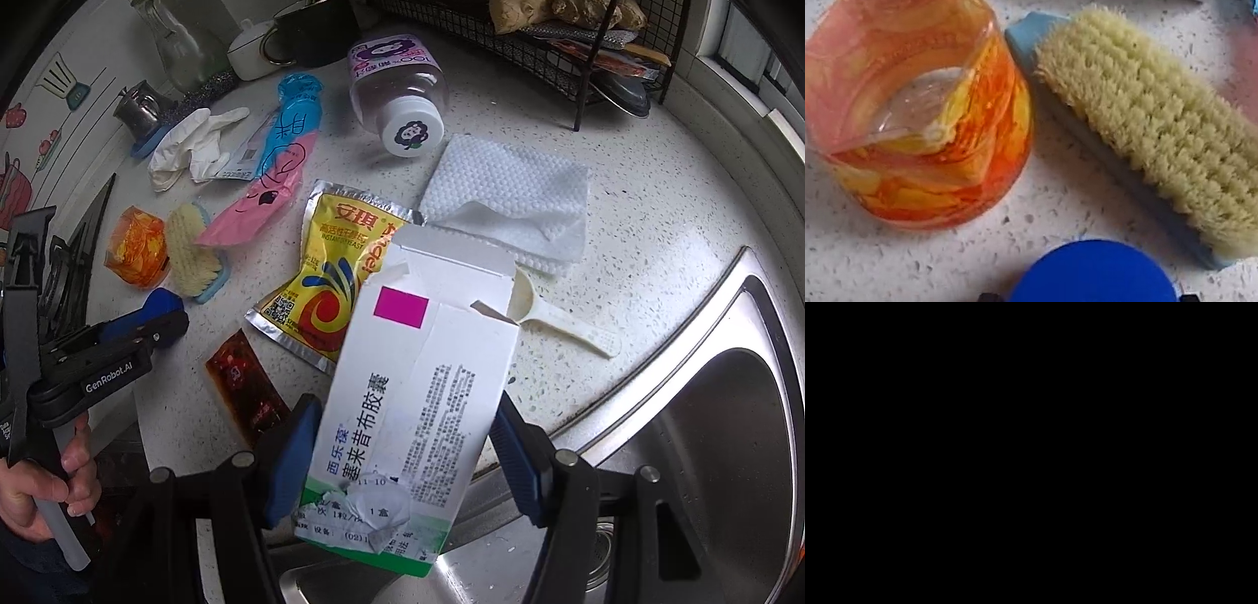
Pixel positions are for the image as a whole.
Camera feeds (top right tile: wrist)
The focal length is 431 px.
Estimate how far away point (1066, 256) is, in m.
0.105
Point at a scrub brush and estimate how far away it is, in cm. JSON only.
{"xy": [1152, 135], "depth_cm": 11.1}
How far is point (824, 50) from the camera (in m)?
0.096
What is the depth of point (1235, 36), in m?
0.155
